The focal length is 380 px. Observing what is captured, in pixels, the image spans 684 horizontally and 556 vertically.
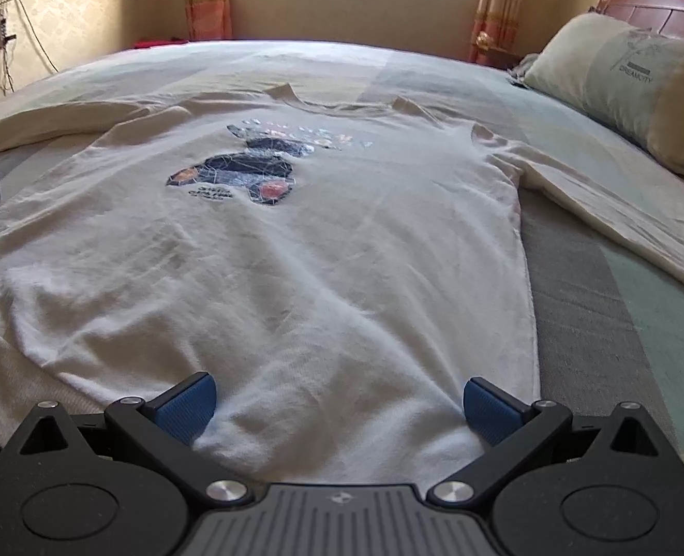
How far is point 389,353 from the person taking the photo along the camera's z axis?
16.3cm

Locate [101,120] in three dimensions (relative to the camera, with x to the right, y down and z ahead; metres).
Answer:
(-0.291, -0.193, 0.374)

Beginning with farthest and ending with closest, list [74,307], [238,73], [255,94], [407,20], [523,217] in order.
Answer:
[407,20] > [238,73] > [255,94] > [523,217] > [74,307]

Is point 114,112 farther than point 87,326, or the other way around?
point 114,112

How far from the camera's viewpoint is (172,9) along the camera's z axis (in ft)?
6.864

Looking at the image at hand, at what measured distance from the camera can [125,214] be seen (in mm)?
235

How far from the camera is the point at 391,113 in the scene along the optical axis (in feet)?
1.467

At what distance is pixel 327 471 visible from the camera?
0.120m

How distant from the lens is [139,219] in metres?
0.229

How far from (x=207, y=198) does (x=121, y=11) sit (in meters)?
2.652

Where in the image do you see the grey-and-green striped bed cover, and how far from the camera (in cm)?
[613,308], 20.3 cm

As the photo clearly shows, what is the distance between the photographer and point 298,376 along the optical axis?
15.1cm

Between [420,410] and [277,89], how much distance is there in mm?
493

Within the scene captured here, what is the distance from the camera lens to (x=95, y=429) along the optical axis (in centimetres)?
7.2

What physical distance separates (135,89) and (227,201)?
50.9cm

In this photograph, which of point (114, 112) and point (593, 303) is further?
point (114, 112)

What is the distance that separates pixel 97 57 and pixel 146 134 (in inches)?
88.27

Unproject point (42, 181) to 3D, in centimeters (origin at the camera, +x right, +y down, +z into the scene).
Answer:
(-28.0, -9.3, 27.3)
